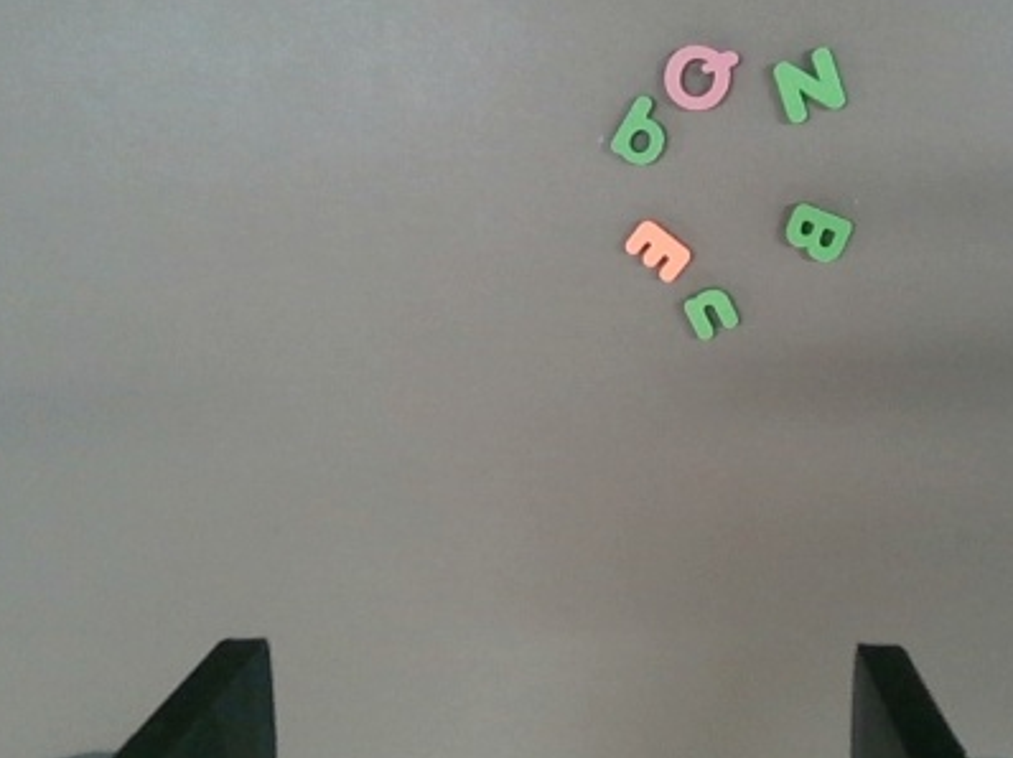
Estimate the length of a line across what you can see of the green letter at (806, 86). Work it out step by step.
Real size ≈ 3.2 cm
Opposite edges: (779, 97), (838, 74)
Size in pixels = √((838 - 779)² + (97 - 74)²) = 63 px
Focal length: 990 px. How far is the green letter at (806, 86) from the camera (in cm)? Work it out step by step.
Depth = focal length × real size / size in pixels = 990 × 3.2 / 63 = 50.3 cm
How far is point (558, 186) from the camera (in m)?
0.522
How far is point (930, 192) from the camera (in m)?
0.516
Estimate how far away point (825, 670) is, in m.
0.580
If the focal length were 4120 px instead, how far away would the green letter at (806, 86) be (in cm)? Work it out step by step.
Depth = focal length × real size / size in pixels = 4120 × 3.2 / 63 = 209.3 cm
